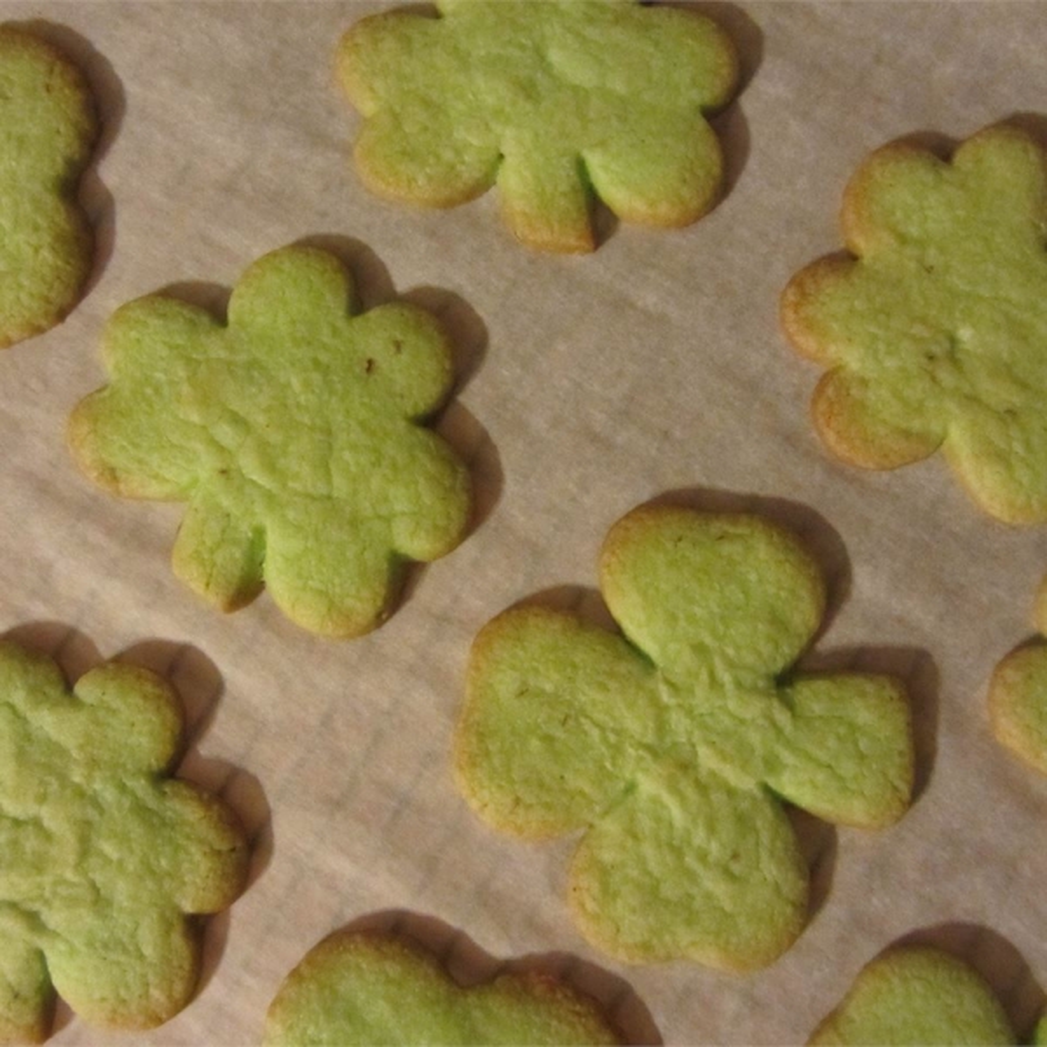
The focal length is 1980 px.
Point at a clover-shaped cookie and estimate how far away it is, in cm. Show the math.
Pixel: (681, 737)
Opposite edges: (636, 510), (733, 967)
Size in pixels = sqrt((733 - 636)**2 + (967 - 510)**2) = 467 px
Actual size ~ 6.7 cm
Depth = focal length * actual size / size in pixels = 1980 * 6.7 / 467 = 28.4 cm
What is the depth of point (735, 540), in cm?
28.7
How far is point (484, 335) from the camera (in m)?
0.299
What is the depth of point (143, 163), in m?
0.307
